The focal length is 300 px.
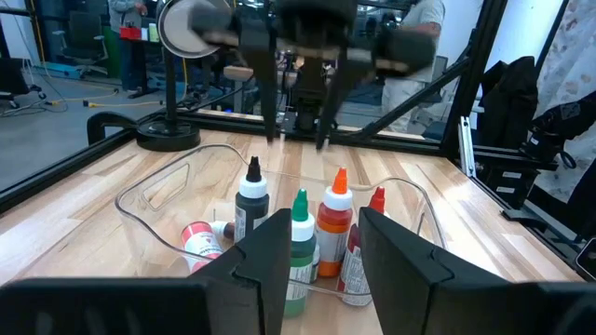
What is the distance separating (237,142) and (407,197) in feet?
1.262

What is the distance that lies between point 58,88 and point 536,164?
499.8 cm

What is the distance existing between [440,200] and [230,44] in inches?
18.31

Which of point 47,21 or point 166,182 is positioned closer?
point 166,182

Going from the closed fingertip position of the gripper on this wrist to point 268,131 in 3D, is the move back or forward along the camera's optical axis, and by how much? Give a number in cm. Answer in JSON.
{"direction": "forward", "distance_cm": 14.5}

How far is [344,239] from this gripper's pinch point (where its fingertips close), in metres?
0.218

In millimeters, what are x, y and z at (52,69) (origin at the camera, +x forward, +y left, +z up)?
(4039, 3359, 1376)

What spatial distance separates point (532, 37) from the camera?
2975 millimetres

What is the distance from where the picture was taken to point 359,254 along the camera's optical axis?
282 millimetres

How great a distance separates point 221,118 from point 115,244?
0.498 m

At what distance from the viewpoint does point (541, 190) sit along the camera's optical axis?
2.782 meters

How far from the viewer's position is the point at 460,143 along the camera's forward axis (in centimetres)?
74.5

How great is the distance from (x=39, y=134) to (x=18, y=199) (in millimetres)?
2978

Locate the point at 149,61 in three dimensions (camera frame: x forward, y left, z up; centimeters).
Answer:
(417.5, 210.8, 152.1)

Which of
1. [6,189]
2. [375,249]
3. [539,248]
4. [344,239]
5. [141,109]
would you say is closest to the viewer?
[375,249]

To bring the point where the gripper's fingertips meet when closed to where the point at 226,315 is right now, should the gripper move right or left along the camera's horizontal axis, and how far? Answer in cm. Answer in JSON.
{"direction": "left", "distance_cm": 2.0}

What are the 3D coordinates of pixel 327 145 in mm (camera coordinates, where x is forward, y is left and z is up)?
(756, -67, 63)

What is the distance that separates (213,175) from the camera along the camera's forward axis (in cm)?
52.8

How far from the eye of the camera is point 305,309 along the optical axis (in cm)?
28.8

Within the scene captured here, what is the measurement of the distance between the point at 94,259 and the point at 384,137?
0.684m

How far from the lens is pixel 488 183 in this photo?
809 mm

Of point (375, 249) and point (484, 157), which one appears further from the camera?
point (484, 157)

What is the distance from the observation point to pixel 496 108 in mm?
2094

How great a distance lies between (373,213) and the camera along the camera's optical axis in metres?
0.100

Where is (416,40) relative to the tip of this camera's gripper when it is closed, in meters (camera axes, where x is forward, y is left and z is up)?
(0.114, -0.077, 0.117)

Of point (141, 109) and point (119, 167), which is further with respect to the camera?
point (141, 109)

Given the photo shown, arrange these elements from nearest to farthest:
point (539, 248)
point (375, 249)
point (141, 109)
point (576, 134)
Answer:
point (375, 249) < point (539, 248) < point (576, 134) < point (141, 109)
